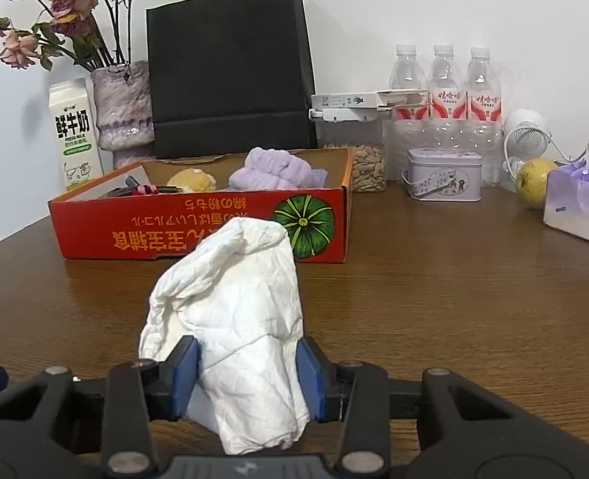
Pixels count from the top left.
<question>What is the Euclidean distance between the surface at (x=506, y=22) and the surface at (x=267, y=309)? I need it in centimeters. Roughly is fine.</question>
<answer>66 centimeters</answer>
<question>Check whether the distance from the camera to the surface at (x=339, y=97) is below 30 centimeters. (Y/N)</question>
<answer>N</answer>
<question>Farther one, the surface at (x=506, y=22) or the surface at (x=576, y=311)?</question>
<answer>the surface at (x=506, y=22)</answer>
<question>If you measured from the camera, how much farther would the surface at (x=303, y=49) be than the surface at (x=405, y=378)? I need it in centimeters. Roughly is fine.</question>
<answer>32 centimeters</answer>
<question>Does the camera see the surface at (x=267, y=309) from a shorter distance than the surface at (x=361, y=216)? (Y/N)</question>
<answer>Y</answer>
